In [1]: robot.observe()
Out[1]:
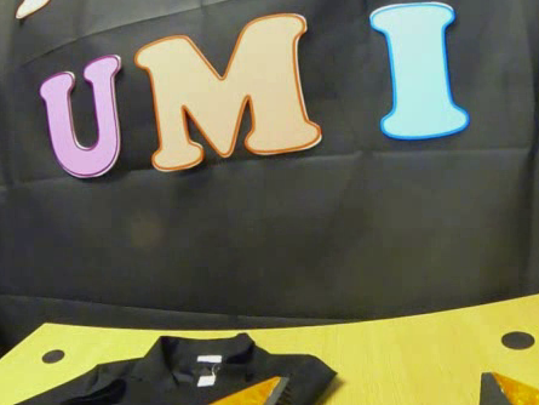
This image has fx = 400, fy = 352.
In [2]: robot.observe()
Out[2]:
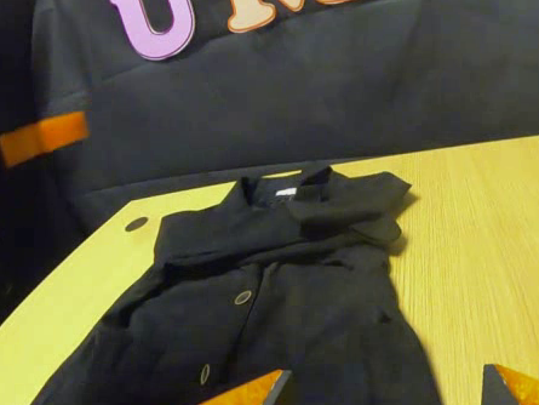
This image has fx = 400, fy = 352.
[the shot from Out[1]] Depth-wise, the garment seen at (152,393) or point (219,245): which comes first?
the garment seen at (152,393)
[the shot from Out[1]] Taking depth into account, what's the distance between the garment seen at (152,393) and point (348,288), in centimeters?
44.0 cm
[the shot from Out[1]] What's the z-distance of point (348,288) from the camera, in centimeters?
74.6 cm
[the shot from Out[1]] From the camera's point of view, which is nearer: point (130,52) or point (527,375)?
point (527,375)
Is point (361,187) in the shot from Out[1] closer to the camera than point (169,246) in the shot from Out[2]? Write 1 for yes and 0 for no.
0
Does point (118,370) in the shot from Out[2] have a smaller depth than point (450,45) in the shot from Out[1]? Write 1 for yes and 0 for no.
1
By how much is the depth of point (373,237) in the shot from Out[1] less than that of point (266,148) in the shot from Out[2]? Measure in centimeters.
21.3 cm
